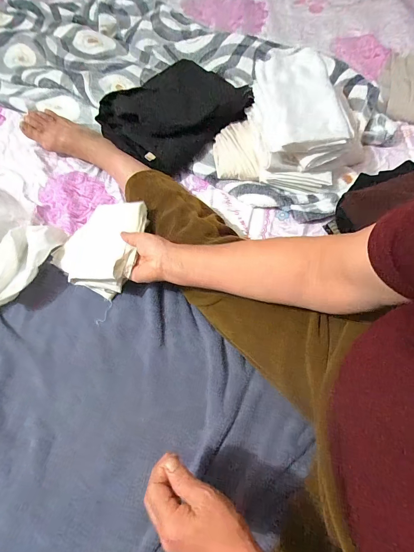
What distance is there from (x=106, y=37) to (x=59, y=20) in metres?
0.157

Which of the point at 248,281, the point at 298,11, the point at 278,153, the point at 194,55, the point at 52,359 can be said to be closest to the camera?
the point at 248,281

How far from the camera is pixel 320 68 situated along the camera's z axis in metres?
0.570

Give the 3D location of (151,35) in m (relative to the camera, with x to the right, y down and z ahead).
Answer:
(-0.152, -0.664, 0.818)

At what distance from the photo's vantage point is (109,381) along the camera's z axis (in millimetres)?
476

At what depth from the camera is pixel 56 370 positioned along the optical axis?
0.478 metres

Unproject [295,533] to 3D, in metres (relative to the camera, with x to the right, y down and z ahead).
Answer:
(0.116, 0.338, 0.389)

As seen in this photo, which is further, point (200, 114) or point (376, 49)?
point (376, 49)

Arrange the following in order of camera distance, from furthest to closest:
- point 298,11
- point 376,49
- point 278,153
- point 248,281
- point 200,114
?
point 298,11 → point 376,49 → point 200,114 → point 278,153 → point 248,281

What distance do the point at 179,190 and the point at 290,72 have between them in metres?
0.303

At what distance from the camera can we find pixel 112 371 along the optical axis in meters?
0.485

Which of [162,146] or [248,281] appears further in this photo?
[162,146]

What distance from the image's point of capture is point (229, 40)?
731mm

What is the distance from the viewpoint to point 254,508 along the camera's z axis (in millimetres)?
404

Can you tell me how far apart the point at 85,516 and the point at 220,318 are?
33.0cm

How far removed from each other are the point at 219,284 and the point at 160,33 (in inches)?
31.40

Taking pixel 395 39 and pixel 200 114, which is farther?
pixel 395 39

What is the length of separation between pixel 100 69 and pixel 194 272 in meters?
0.689

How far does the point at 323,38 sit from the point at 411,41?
0.266 meters

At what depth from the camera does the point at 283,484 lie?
418 mm

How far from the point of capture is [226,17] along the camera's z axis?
3.244ft

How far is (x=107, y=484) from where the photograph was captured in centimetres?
42.0

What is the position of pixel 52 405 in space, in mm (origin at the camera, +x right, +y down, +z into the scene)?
(-237, 199, 455)
